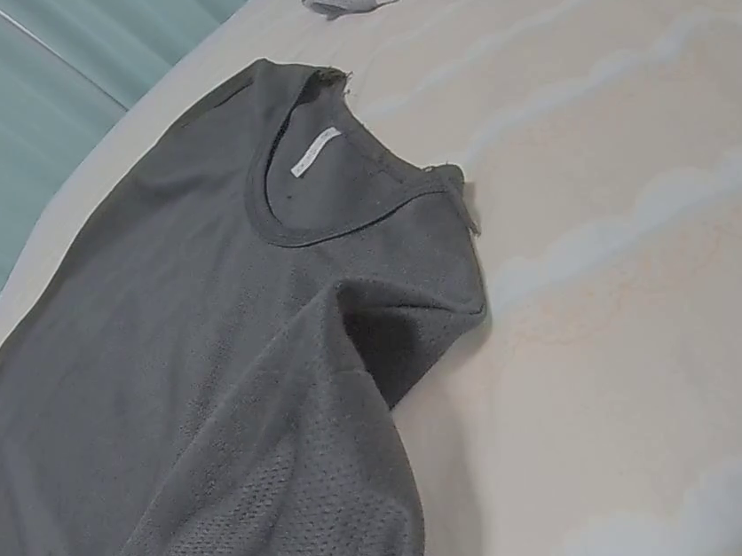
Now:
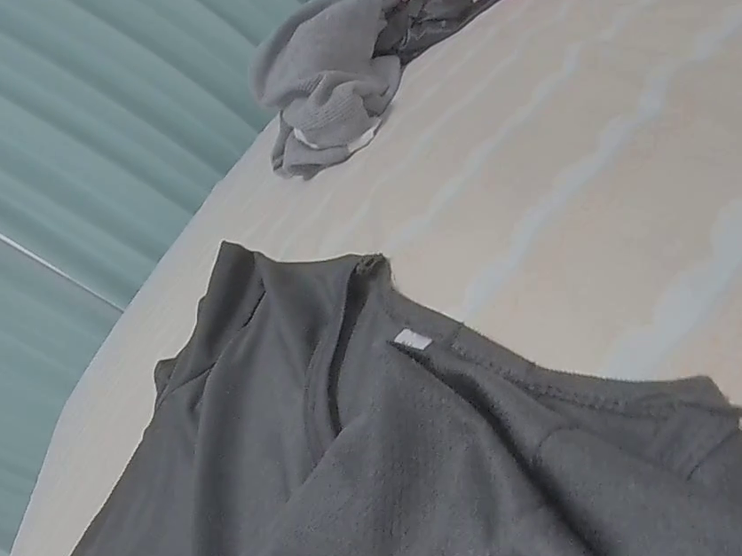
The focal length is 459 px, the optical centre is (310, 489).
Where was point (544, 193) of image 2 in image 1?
[517, 103]
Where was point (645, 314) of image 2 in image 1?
[539, 248]
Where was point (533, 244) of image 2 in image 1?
[482, 150]
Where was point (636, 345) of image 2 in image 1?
[516, 275]
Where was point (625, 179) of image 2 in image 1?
[595, 112]
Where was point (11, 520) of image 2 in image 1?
out of view
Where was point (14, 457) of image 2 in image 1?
out of view
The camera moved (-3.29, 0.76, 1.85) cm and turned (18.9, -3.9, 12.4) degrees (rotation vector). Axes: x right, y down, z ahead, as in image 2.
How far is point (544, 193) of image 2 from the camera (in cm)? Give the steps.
Match in image 1: (517, 103)
Lens distortion: too large to triangulate
Depth ≈ 15.3 cm
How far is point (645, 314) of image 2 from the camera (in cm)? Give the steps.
Match in image 1: (539, 248)
Lens distortion: too large to triangulate
Depth ≈ 10.5 cm
